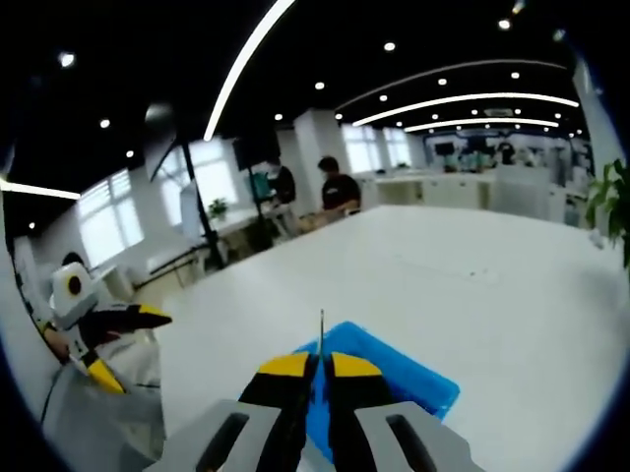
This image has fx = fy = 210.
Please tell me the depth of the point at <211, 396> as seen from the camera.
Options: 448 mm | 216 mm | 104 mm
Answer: 216 mm
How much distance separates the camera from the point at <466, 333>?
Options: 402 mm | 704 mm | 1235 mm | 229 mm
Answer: 229 mm
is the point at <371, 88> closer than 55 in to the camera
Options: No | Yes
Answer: No
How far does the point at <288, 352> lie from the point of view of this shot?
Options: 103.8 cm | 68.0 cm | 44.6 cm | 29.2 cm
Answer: 29.2 cm
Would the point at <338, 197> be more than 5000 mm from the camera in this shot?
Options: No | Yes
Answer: No
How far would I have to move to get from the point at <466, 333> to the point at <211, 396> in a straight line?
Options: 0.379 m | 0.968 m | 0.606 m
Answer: 0.379 m
